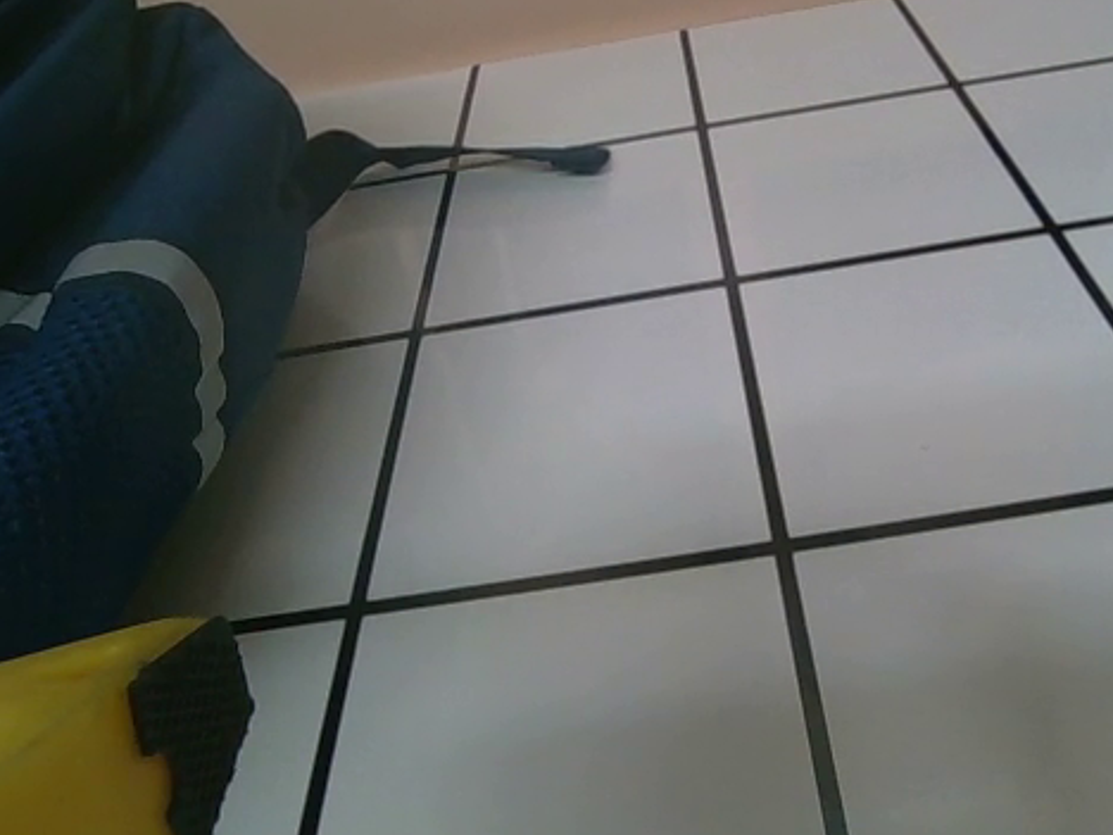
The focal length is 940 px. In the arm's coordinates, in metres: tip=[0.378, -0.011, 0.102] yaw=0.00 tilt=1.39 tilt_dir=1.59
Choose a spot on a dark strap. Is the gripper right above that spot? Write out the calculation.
Dark strap: at (586, 160)
Spot straight below the gripper: below the picture
Gap right in the picture: about -0.050 m
Gap up in the picture: about 0.266 m
Picture right, in the arm's axes = (cos(yaw), sin(yaw)) = (cos(0.00), sin(0.00)) = (1.000, 0.000)
Picture up, in the arm's axes = (-sin(yaw), cos(yaw)) = (0.000, 1.000)
Move = gap right * picture right + gap up * picture up = -0.050 * (1.000, 0.000) + 0.266 * (0.000, 1.000) = (-0.050, 0.266) m
Goal = tip + move = (0.378, -0.011) + (-0.050, 0.266) = (0.328, 0.255) m
Distance to move = sqrt((-0.050)^2 + 0.266^2) = 0.271 m
Lined up (within 0.02 m)? 0.271 >= 0.02, so no
